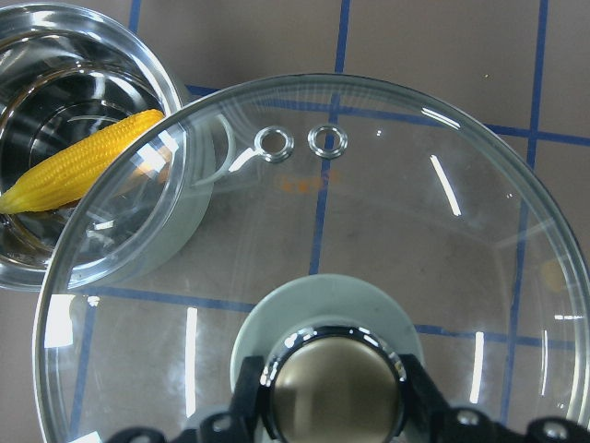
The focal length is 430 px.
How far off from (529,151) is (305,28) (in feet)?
0.979

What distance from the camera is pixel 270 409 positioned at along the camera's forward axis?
0.430 feet

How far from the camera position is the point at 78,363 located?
19.2 centimetres

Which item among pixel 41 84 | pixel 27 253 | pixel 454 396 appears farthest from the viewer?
pixel 41 84

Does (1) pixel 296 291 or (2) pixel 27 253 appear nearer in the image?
(1) pixel 296 291

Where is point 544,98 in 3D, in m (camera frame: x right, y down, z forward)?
(0.287, -0.142, 0.499)

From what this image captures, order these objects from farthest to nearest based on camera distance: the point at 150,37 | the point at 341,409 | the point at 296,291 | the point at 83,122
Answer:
the point at 150,37 > the point at 83,122 > the point at 296,291 > the point at 341,409

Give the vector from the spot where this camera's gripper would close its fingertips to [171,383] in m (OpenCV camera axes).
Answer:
(-0.073, 0.019, 0.046)

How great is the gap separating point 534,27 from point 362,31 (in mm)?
204

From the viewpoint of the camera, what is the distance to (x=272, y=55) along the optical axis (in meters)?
0.492

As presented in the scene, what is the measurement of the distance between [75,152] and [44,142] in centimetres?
7.5

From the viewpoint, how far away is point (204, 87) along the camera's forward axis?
489 millimetres

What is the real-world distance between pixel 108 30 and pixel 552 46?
485 mm

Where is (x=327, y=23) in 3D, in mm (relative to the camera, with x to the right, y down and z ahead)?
(32, -227, 496)

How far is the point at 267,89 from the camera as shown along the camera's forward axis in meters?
0.197

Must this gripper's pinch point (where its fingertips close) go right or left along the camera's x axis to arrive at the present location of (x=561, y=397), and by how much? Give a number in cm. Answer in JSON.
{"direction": "right", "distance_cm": 10.9}

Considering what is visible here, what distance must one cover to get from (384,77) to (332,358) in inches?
16.95

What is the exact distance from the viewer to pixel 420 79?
49.7 cm

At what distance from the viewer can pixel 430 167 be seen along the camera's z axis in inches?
8.17

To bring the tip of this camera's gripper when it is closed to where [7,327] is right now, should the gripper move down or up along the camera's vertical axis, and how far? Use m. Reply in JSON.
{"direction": "down", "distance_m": 0.061}

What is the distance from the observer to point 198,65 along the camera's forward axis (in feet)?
1.606

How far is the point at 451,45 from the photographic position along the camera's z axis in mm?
499

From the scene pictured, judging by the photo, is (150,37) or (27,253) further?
(150,37)

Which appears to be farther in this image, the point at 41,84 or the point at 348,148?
the point at 41,84

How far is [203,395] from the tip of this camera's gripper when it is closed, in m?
0.083

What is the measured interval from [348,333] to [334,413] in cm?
2.4

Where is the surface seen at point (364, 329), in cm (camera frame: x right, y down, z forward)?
(2.0, 3.5, 13.5)
